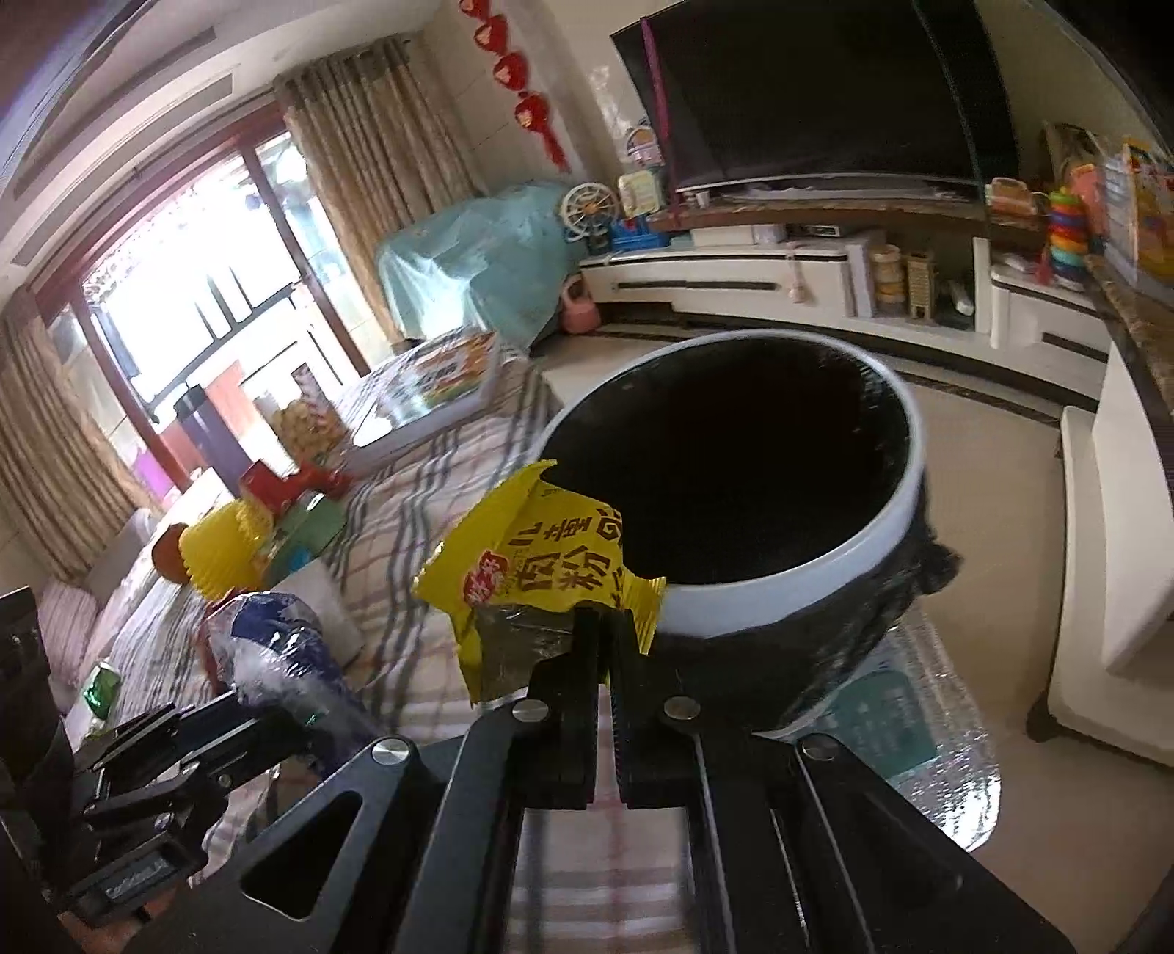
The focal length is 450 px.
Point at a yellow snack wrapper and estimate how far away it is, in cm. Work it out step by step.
Pixel: (544, 548)
Edge pixels: (453, 630), (620, 541)
Span in the image = sqrt((620 - 453)**2 + (630 - 541)**2) = 189 px
Physical span ~ 4.9 cm
Depth = focal length * physical span / span in the image = 450 * 4.9 / 189 = 11.7 cm
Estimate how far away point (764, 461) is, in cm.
29.5
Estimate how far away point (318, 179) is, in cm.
160.3
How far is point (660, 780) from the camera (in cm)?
6.3
